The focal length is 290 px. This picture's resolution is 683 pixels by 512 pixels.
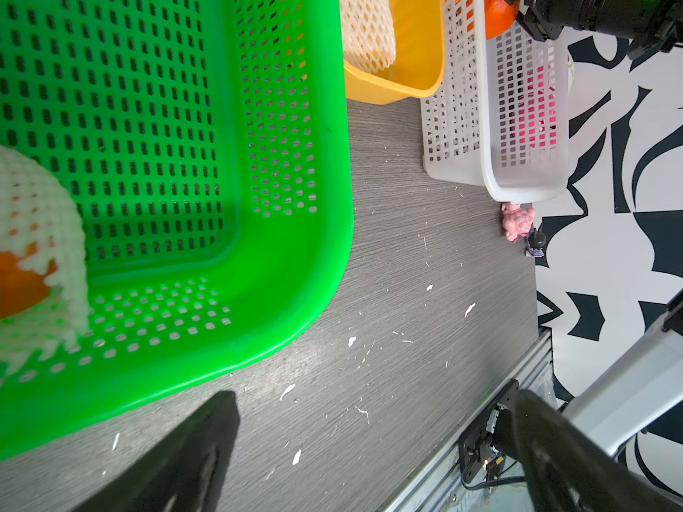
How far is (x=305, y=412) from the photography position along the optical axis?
0.270 metres

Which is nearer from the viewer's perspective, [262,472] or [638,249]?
[262,472]

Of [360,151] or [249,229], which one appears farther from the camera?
[360,151]

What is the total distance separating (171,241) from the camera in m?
0.200

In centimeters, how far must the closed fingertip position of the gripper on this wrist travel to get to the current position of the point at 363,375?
22.6

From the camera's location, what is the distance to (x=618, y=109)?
49.1 cm

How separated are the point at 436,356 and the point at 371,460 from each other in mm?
145

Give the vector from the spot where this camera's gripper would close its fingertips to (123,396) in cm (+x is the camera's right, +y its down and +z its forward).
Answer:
(-8.7, 0.0, 1.6)

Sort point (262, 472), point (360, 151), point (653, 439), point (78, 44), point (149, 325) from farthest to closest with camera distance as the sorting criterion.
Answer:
point (653, 439) > point (360, 151) > point (262, 472) > point (78, 44) > point (149, 325)

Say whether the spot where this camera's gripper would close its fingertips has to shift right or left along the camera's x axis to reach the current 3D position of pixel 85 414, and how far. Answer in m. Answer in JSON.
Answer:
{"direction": "left", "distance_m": 0.095}

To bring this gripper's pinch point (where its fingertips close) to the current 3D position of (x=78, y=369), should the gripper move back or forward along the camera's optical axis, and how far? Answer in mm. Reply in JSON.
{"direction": "forward", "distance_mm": 18}

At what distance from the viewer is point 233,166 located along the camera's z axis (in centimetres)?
21.8

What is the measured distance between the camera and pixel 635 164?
0.485 meters

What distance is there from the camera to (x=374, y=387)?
31.9 centimetres

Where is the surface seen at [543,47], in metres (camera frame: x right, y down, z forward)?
(0.308, -0.297, 0.397)

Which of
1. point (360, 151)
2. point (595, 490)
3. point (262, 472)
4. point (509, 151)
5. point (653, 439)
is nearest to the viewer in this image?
point (595, 490)

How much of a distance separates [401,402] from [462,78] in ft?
1.124

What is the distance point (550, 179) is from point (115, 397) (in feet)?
1.688

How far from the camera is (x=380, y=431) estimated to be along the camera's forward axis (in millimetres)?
329

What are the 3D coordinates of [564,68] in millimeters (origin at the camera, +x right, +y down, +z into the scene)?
(333, -261, 387)

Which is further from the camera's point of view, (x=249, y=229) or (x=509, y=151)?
(x=509, y=151)

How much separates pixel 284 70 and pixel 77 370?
0.169 meters

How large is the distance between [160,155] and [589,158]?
0.731m

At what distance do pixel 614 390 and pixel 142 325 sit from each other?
48.0cm

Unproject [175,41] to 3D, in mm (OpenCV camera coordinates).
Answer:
(-107, -132, 195)

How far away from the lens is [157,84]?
7.49 inches

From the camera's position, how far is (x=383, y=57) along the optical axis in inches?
10.05
